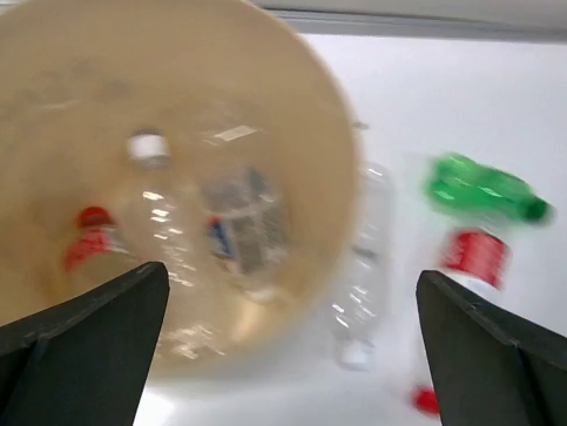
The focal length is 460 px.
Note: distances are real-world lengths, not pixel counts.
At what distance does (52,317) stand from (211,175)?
32.8 cm

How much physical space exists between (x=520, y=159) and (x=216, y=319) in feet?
1.441

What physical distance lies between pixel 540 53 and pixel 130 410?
74.6cm

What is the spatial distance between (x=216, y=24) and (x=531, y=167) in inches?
18.27

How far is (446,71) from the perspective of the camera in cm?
61.9

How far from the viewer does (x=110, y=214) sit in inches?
16.26

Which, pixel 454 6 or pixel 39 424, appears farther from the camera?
pixel 454 6

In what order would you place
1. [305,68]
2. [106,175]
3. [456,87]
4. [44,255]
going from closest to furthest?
[305,68] < [44,255] < [106,175] < [456,87]

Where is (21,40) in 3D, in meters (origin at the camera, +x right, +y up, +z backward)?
(-0.148, 0.098, -0.271)

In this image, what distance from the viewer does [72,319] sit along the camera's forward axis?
0.097 m

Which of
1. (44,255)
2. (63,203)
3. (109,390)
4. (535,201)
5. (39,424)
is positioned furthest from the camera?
(535,201)

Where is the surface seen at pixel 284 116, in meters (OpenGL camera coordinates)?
(0.001, 0.073, -0.351)

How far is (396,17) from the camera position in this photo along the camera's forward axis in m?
0.639

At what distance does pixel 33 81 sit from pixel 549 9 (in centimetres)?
69.1

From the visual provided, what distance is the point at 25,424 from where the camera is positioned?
0.258 ft

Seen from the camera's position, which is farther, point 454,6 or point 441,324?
point 454,6

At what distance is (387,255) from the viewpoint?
504 mm

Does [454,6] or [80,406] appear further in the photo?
[454,6]

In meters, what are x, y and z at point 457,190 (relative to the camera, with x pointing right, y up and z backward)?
(0.196, 0.025, -0.511)

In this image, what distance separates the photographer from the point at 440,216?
1.752 ft

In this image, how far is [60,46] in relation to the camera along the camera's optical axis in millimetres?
291

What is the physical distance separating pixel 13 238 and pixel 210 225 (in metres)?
0.161

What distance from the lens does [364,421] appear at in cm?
43.5
